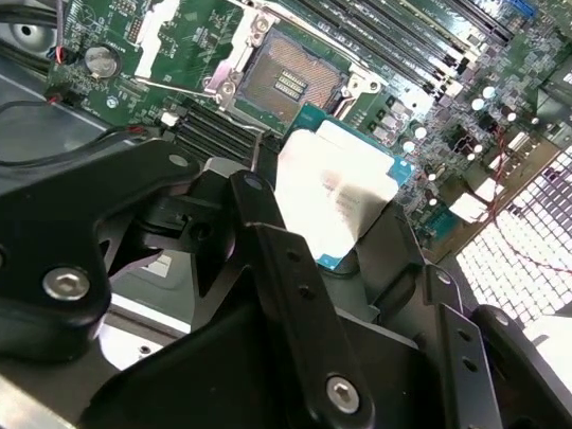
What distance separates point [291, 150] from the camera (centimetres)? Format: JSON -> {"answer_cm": 15.2}
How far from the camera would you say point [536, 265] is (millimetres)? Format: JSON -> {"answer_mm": 238}
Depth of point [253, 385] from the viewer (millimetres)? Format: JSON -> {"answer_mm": 66}
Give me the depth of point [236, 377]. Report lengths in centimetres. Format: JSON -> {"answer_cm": 6.6}
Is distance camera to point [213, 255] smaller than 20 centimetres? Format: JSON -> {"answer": true}
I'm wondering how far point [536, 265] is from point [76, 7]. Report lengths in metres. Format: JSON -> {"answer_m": 0.317}
